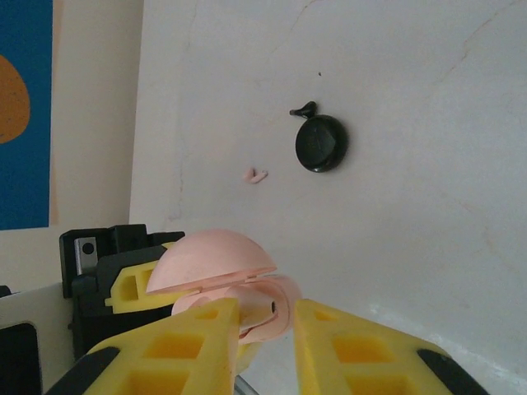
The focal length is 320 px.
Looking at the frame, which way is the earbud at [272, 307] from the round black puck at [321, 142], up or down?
Down.
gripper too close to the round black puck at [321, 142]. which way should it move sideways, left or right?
Left.
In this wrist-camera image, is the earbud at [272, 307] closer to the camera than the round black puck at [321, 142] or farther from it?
Closer.
